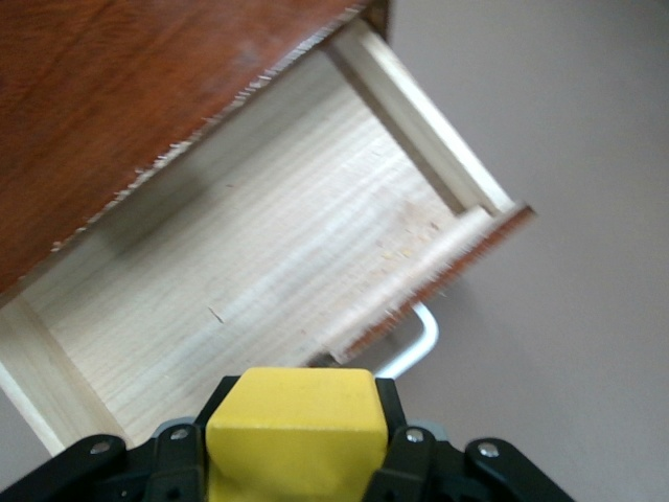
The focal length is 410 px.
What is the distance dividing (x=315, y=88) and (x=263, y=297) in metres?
0.157

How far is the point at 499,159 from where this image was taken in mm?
415

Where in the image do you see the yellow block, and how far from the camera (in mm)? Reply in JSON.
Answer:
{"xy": [294, 429], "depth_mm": 106}

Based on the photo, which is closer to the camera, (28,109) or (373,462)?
(373,462)

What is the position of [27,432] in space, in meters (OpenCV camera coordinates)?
(-0.324, 0.188, 0.420)

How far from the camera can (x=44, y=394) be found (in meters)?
0.263

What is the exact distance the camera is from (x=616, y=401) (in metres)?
0.392

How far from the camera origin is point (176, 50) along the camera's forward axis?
0.217 metres

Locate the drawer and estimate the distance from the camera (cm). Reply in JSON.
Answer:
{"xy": [262, 252], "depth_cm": 29.6}

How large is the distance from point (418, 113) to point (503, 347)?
0.864 feet

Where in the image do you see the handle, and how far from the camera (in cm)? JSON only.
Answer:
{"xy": [415, 346], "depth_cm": 26.4}

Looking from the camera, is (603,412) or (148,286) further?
(603,412)

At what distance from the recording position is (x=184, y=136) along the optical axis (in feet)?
0.701

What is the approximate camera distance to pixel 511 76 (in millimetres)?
420

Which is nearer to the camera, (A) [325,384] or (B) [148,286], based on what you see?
(A) [325,384]

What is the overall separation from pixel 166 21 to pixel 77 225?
0.120 m

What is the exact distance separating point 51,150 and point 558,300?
0.433 meters

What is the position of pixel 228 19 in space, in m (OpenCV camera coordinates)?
(-0.058, -0.125, 0.215)

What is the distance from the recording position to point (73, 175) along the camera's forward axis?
21.7cm

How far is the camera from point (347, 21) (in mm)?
214
